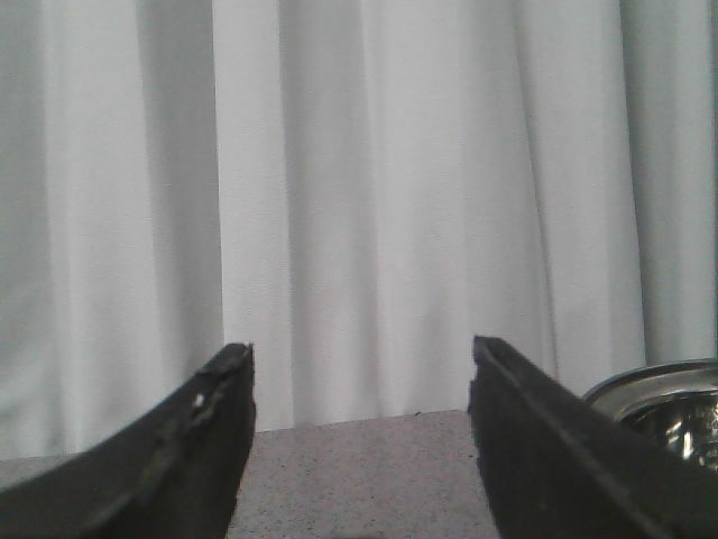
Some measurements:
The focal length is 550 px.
Q1. How much distance separates the camera from the point at <214, 347>? Report lengths in centimeters. Round it. Spell it out.
A1. Sixty-three centimetres

Q2. The white curtain located at <370, 167> is how far from the camera? Report lengths in centimeters. Round it. Spell it out.
A2. Sixty-four centimetres

Q3. Give the depth of the point at <53, 382> relative to the camera. Report lengths in centimeters. Round it. Spell it out.
A3. Sixty-one centimetres

Q4. For this image, determine the depth of the point at <386, 423>. Report lengths in centimeters. Round it. Spell it out.
A4. Sixty-three centimetres

Q5. Please report the distance between the lens and the point at <334, 96>. Report lengths in centimeters. Round it. Spell it out.
A5. Sixty-three centimetres

Q6. Tell me the distance between the camera and the point at <39, 390>. Report lengths in centimeters. Round it. Spell it out.
A6. Sixty-one centimetres

Q7. Calculate the distance from the point at <214, 347> to the white curtain located at <370, 167>. Report lengths in centimeters. Round it. Spell it out.
A7. Twenty-seven centimetres

Q8. From the camera, how far is the point at <454, 267>? Report lengths in centimeters. Round it. Spell it out.
A8. Sixty-two centimetres

